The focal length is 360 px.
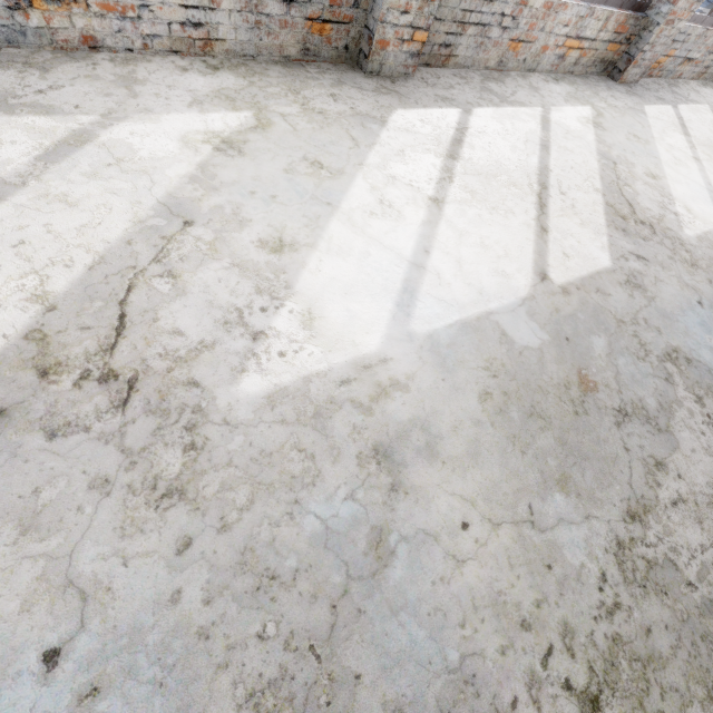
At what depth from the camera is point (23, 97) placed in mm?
2213

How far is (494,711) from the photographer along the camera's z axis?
131 centimetres

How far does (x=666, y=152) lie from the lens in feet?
14.8

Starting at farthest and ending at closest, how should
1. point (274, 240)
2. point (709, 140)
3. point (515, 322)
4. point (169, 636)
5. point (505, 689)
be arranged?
point (709, 140)
point (515, 322)
point (274, 240)
point (505, 689)
point (169, 636)

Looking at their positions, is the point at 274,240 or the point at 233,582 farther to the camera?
the point at 274,240

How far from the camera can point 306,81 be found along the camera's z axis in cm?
315

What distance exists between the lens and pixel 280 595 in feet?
4.34

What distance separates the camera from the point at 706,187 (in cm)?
429

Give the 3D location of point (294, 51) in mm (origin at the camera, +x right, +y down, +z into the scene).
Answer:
(-557, -2743, 3209)

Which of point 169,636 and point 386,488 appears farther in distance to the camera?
point 386,488

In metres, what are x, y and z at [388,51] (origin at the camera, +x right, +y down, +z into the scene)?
(0.30, -2.90, 3.40)

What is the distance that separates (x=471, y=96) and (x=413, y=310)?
3.19m

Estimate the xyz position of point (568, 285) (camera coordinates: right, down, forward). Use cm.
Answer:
(159, -53, 267)

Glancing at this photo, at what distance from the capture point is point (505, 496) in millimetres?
1733

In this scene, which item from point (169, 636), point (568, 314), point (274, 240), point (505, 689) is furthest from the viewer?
point (568, 314)

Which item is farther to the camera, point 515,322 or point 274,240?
point 515,322

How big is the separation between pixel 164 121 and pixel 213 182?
65 centimetres

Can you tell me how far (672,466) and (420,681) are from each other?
187 centimetres

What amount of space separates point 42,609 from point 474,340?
2.21 m

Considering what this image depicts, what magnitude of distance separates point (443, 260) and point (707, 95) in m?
8.03

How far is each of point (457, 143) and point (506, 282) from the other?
165 cm

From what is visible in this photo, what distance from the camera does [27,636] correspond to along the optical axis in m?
1.11

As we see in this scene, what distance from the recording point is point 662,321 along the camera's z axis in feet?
9.02
